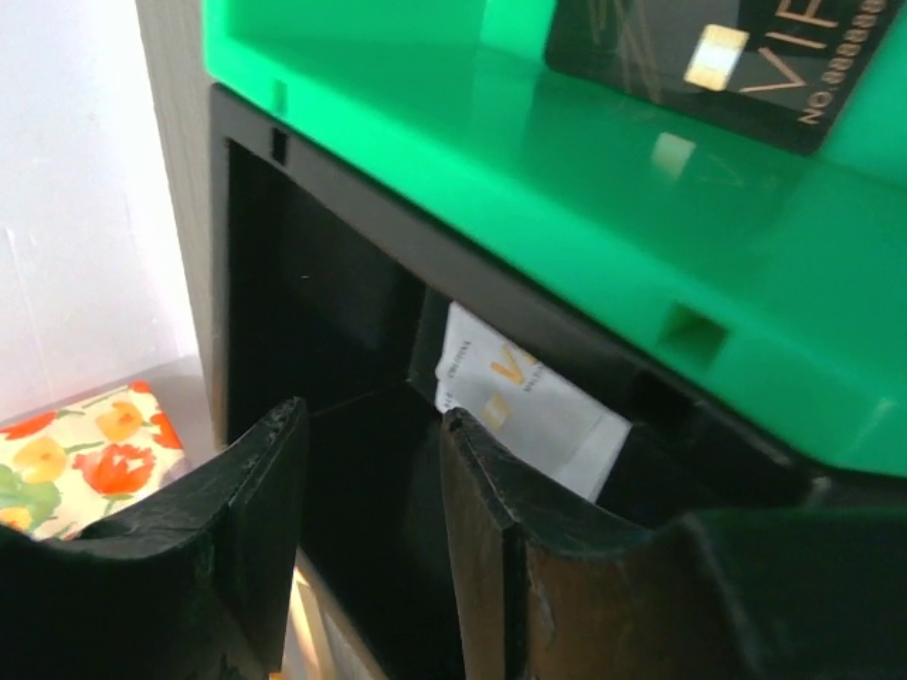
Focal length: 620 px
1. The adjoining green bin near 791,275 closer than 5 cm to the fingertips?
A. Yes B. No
B.
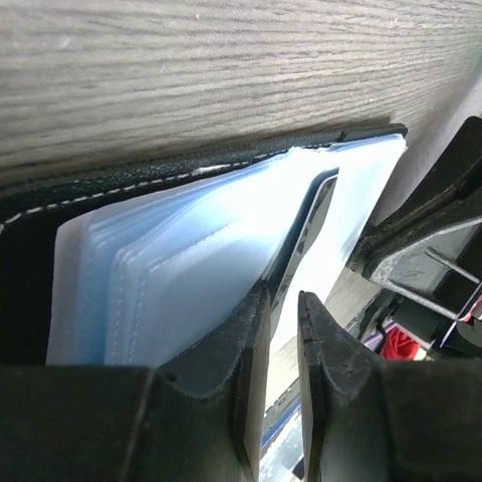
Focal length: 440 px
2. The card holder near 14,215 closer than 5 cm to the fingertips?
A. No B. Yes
A.
